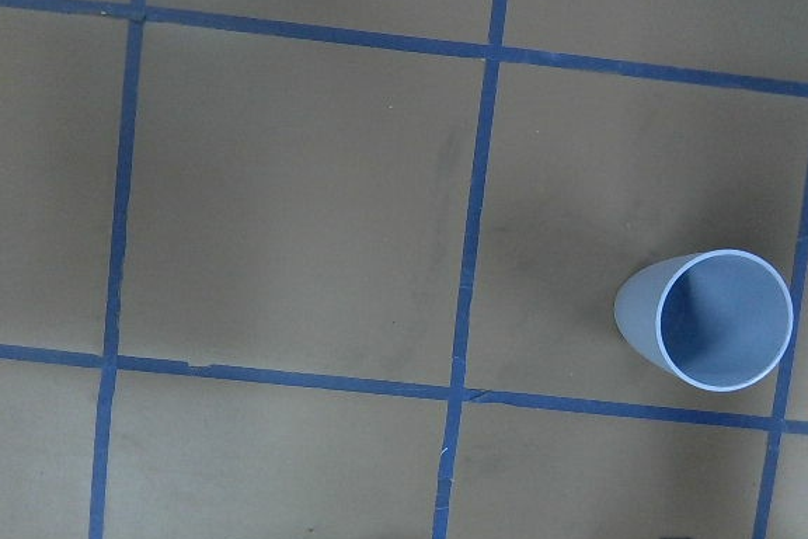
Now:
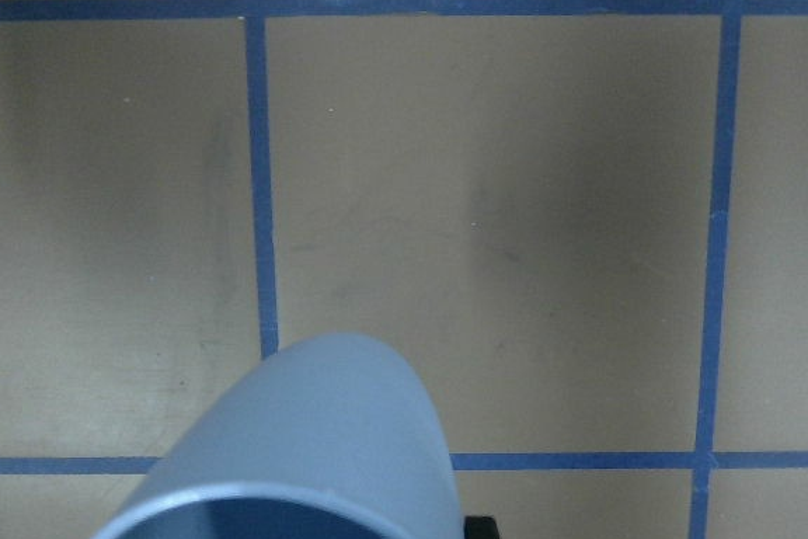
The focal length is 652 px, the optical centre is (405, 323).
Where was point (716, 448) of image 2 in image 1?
[787, 416]
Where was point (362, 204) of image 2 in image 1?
[549, 202]
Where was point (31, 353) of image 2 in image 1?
[282, 286]
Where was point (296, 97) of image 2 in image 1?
[513, 120]
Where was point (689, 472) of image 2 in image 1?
[765, 433]
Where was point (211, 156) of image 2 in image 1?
[444, 154]
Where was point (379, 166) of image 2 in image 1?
[565, 176]
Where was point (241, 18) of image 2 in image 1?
[483, 60]
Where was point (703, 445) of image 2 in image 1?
[778, 413]
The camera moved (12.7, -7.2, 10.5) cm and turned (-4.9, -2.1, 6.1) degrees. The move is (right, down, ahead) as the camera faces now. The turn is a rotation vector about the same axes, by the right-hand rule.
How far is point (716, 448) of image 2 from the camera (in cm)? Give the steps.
In image 1: (787, 416)
Lens distortion: small
Without the rotation = (787, 416) rotated by (4.9, 2.1, -6.1) degrees = (822, 318)
Parallax in y = 318 - 448 = -130 px
Pixels from centre = 318 - 323 = -5 px
Depth = (focal length × move down - pixels from centre × move ahead) / parallax = (652 × (-7.2) - (-5) × 10.5) / (-130) = (-4694.4 - (-52.5)) / (-130) = -4641.9 / (-130) = 35.7 cm
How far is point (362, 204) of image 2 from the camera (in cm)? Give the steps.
In image 1: (549, 202)
Lens distortion: small
Without the rotation = (549, 202) rotated by (4.9, 2.1, -6.1) degrees = (560, 126)
Parallax in x = 560 - 362 = 198 px
Pixels from centre = 560 - 405 = 155 px
Depth = (focal length × move right - pixels from centre × move ahead) / parallax = (652 × 12.7 - 155 × 10.5) / 198 = (8280.4 - 1627.5) / 198 = 6652.9 / 198 = 33.6 cm
